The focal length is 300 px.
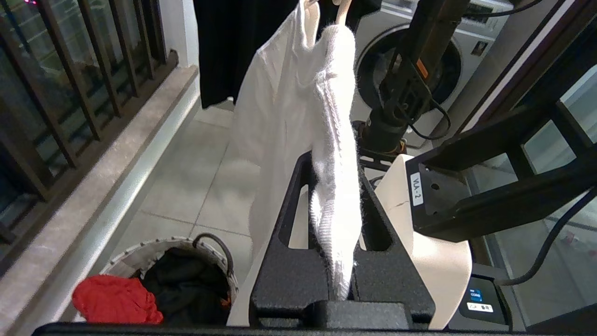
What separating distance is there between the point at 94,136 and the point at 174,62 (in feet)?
1.81

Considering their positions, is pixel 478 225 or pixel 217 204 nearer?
pixel 478 225

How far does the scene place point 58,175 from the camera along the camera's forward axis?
2.903ft

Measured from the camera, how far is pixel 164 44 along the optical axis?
51.08 inches

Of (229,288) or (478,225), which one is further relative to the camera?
(229,288)

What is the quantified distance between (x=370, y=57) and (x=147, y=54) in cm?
94.7

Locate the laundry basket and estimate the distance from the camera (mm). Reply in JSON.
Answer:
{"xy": [204, 247], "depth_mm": 813}

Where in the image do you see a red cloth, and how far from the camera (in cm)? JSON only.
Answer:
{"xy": [114, 298], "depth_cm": 67.0}

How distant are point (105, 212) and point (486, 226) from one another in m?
1.05

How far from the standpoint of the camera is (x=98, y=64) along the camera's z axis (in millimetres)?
973

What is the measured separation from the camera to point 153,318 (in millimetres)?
698

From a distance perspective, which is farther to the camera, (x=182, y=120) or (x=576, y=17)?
(x=182, y=120)

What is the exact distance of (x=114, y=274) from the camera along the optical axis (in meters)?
0.76

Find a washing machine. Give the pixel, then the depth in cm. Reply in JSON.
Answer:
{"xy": [368, 28], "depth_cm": 125.5}

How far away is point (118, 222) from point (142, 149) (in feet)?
0.88

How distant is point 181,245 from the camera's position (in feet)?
2.70

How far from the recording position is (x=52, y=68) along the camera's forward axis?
80.2cm

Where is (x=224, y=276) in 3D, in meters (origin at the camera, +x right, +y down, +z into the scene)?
(-0.194, 0.277, 0.795)

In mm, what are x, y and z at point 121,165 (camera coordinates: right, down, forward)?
(-587, -19, 997)

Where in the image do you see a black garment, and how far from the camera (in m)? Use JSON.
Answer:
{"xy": [187, 285], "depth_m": 0.774}

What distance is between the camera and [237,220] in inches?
48.93
